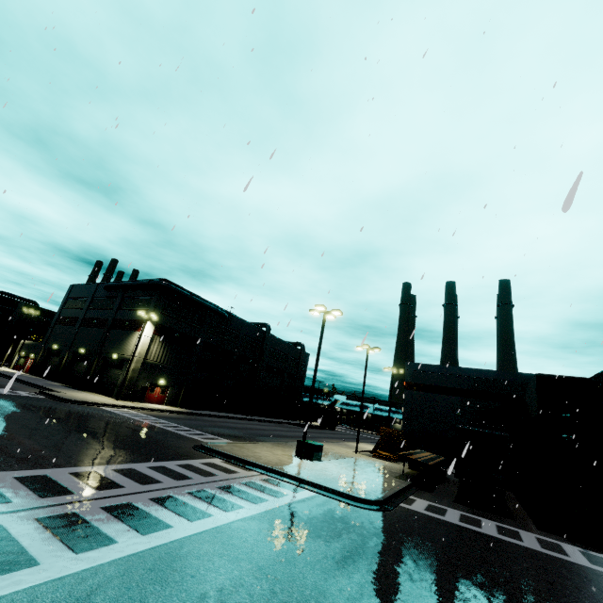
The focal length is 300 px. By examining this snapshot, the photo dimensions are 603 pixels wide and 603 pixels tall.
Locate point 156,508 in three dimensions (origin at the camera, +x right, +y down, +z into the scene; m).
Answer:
(-3.95, 5.65, 8.24)

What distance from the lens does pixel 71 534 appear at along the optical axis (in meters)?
6.18

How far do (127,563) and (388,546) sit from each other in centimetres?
694

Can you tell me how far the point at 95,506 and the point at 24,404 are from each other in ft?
60.9

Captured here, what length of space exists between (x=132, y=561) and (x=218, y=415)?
36.4m

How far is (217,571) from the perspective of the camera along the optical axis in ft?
19.4

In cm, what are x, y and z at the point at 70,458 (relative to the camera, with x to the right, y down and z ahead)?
(-845, 573, 1102)

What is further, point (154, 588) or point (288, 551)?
point (288, 551)

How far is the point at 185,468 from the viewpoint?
12.6 m

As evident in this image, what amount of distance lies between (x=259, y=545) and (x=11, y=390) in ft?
100

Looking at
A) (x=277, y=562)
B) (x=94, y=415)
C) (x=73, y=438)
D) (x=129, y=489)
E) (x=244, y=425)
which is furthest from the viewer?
(x=244, y=425)

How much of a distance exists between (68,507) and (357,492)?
10.7m

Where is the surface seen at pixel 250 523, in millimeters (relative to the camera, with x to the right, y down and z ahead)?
(-1442, 6232, 8469)

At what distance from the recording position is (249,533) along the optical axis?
308 inches

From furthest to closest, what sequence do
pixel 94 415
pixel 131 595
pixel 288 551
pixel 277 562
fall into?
pixel 94 415 > pixel 288 551 > pixel 277 562 > pixel 131 595

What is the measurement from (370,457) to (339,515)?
60.4 ft

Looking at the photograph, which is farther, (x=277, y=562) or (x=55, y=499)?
(x=55, y=499)

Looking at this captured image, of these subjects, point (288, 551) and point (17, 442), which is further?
point (17, 442)

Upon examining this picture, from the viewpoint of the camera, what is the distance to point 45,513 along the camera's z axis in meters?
6.79

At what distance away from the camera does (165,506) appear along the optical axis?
8477 millimetres

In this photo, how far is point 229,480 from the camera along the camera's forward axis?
478 inches

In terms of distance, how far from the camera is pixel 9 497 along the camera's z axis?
720 cm

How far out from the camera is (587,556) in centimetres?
1161
